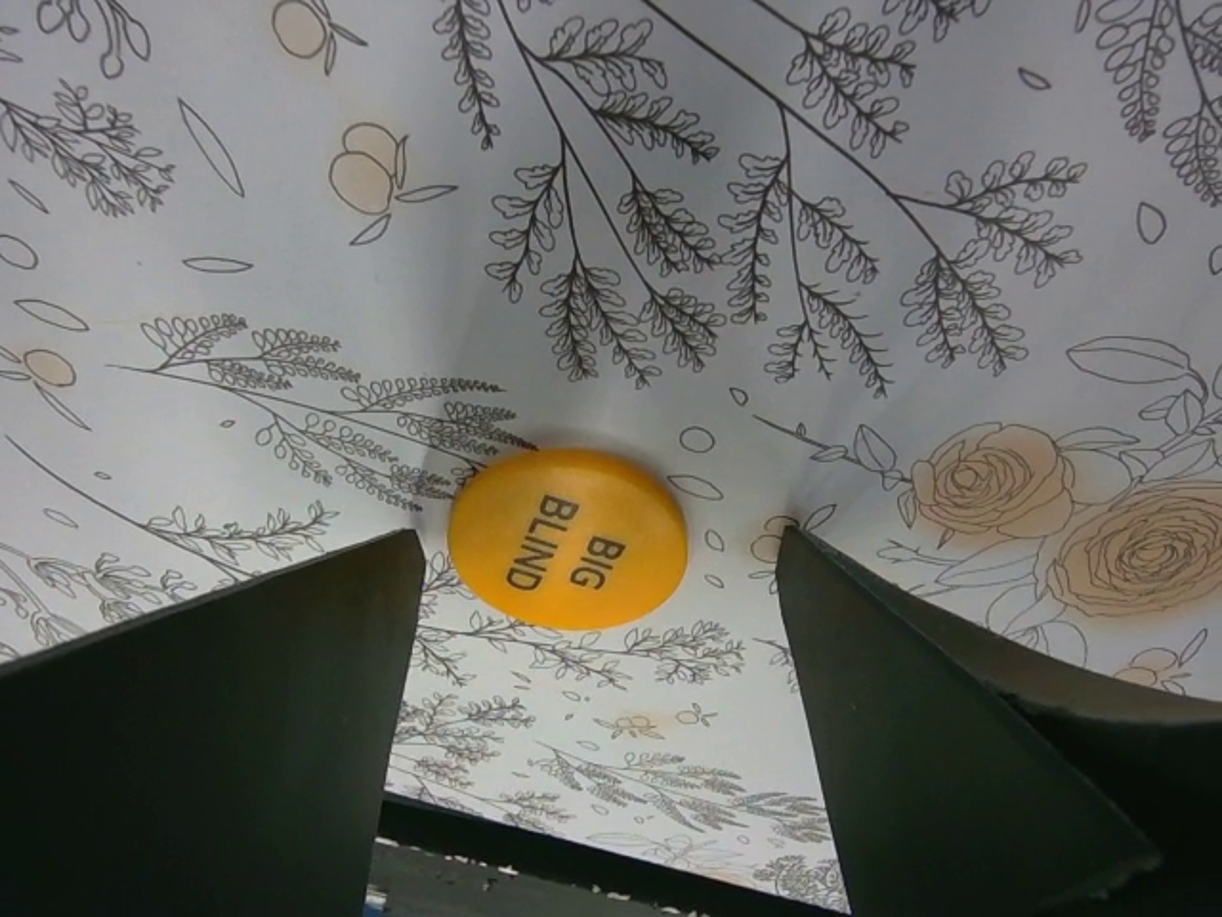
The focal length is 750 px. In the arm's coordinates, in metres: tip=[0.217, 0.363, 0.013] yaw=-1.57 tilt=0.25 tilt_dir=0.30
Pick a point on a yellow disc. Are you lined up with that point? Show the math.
Yellow disc: pixel (566, 535)
Where the gripper would land: (597, 547)
Offset right in the image ≈ -0.006 m
Offset up in the image ≈ 0.003 m
Image right, in the arm's axes = (cos(yaw), sin(yaw)) = (cos(-1.57), sin(-1.57)) = (0.001, -1.000)
Image up, in the arm's axes = (-sin(yaw), cos(yaw)) = (1.000, 0.001)
Move = offset right · image right + offset up · image up = -0.006 · (0.001, -1.000) + 0.003 · (1.000, 0.001) = (0.003, 0.006) m
Target = tip + move = (0.217, 0.363) + (0.003, 0.006) = (0.220, 0.369) m
Length of the move = √(0.003² + 0.006²) = 0.007 m
Lined up (within 0.02 m)? 0.007 < 0.02, so yes
